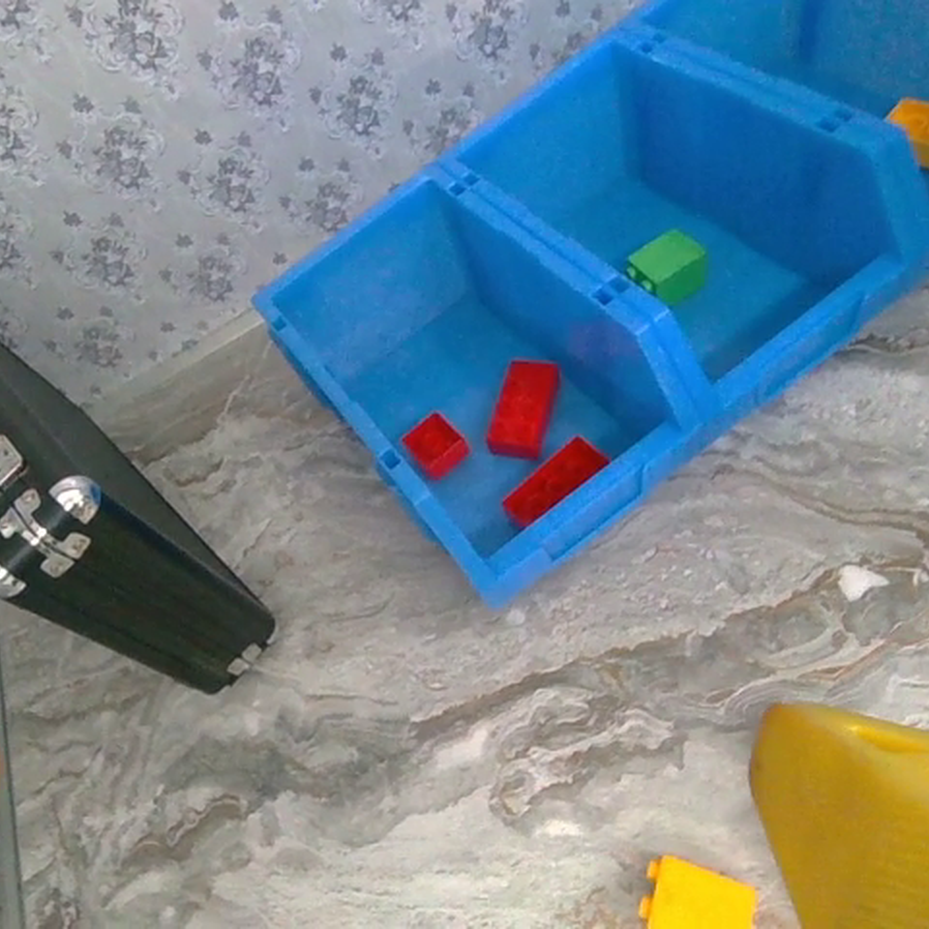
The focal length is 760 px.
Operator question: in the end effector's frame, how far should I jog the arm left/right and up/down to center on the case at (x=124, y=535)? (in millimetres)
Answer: left by 113, down by 111
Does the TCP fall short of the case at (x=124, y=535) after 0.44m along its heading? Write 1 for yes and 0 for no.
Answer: 0
